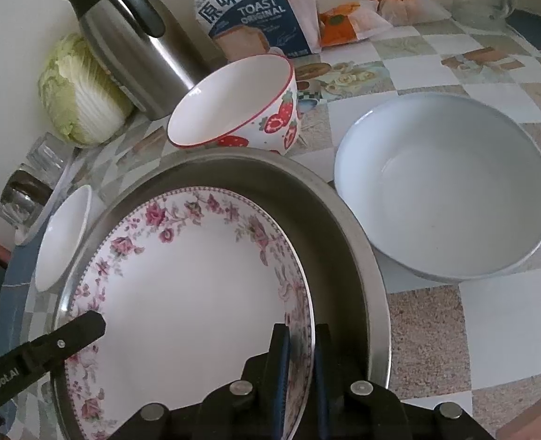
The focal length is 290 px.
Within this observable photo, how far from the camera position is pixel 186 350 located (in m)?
0.15

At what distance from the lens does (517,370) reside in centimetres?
9.5

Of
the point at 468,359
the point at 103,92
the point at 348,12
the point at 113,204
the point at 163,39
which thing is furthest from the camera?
the point at 103,92

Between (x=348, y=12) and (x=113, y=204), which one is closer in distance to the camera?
(x=113, y=204)

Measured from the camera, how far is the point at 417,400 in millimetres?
113

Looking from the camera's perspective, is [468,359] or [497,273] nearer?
[497,273]

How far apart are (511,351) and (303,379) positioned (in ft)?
0.39

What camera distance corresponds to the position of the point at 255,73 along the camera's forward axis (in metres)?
0.24

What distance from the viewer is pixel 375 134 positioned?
0.506ft

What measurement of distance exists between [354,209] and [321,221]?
0.02 meters

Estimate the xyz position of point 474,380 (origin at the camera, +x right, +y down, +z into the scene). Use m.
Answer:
(0.106, 0.081, 0.105)

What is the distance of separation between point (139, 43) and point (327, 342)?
0.41 m

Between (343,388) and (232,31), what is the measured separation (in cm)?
37.5

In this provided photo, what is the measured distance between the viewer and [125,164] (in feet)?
1.22

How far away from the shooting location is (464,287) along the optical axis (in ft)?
0.44

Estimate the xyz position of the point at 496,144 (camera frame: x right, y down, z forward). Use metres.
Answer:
(0.125, -0.048, 0.122)

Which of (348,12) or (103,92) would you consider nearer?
(348,12)

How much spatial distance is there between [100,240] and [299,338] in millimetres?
169

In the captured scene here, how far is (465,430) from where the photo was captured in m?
0.04

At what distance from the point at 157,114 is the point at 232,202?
0.33m

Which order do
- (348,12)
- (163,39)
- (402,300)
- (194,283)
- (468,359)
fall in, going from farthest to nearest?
(163,39), (348,12), (194,283), (402,300), (468,359)

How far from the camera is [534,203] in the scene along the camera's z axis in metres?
0.09

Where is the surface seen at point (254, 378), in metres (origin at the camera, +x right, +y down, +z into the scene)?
(-0.006, 0.051, 0.083)
